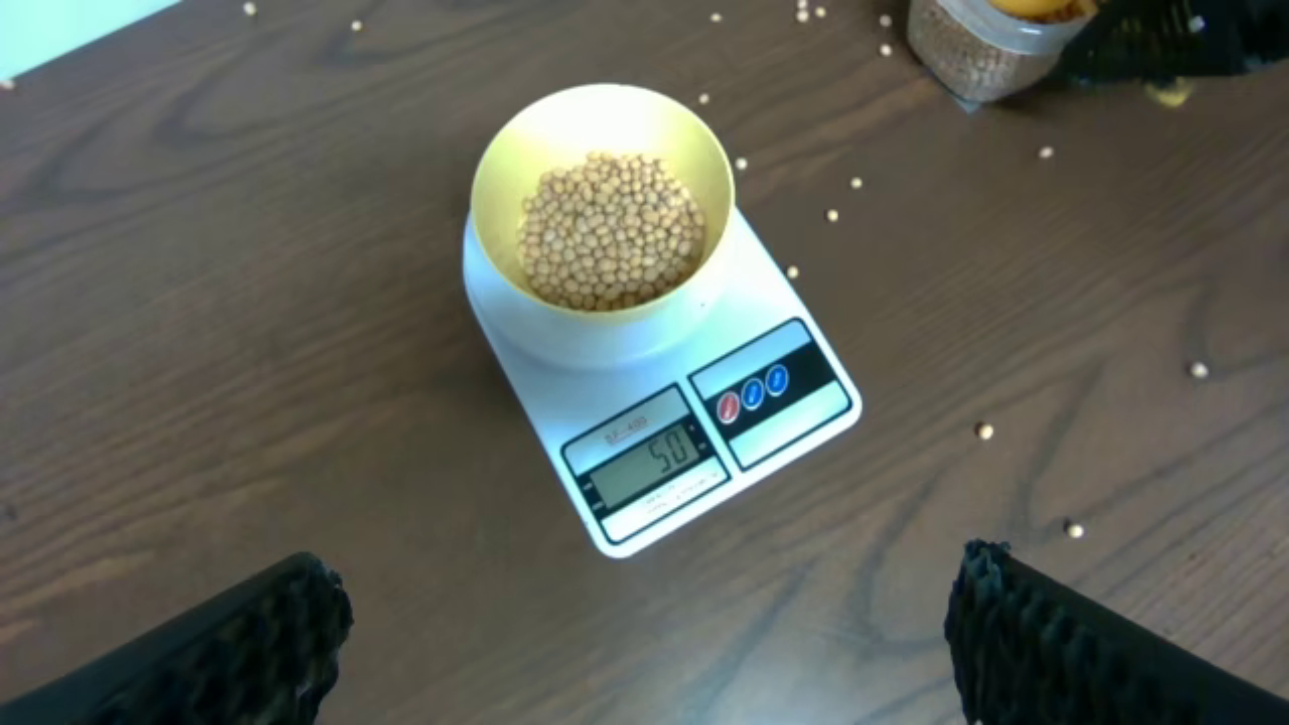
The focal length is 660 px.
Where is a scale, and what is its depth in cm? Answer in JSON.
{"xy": [544, 383], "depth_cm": 33.3}
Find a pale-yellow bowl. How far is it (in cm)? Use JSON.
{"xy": [494, 202], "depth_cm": 31.2}
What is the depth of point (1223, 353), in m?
0.349
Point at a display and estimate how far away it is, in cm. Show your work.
Location: (649, 454)
Opposite edges: (598, 492), (691, 440)
Size in pixels = √((691 - 598)² + (492 - 440)²) = 107 px
Actual size ≈ 5.2 cm
Depth = focal length · actual size / size in pixels = 660 · 5.2 / 107 = 32.1 cm
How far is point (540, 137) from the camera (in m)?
0.323
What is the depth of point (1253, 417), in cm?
33.8
